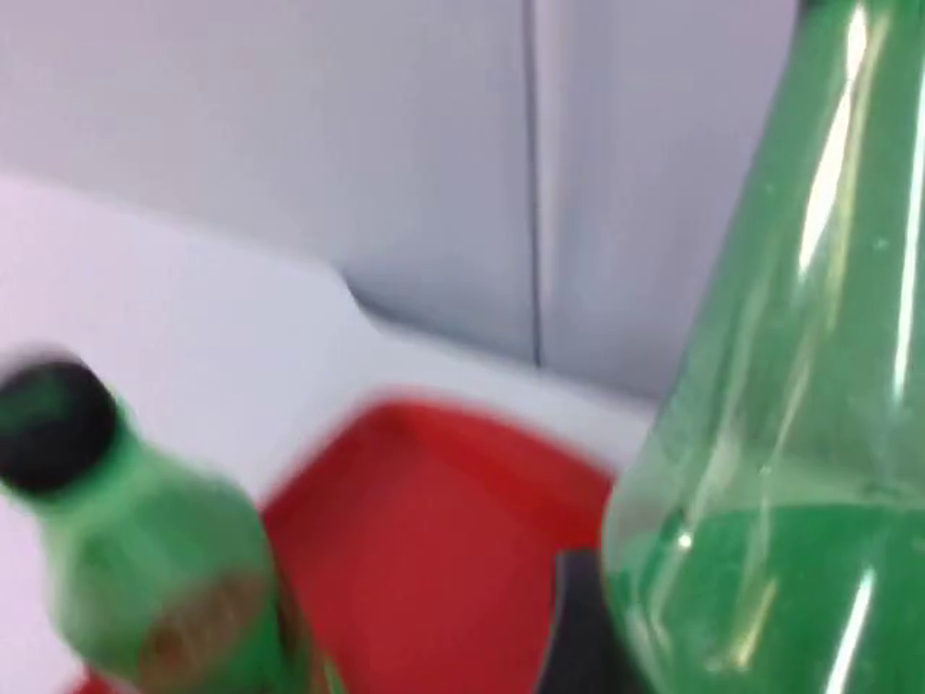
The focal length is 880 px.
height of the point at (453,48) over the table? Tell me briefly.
The point at (453,48) is 0.194 m above the table.

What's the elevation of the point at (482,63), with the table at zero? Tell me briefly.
Relative to the table, the height of the point at (482,63) is 0.190 m.

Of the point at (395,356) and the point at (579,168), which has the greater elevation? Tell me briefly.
The one that's higher is the point at (579,168).

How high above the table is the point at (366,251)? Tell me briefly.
The point at (366,251) is 0.036 m above the table.

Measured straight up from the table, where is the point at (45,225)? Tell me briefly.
Relative to the table, the height of the point at (45,225) is 0.000 m.

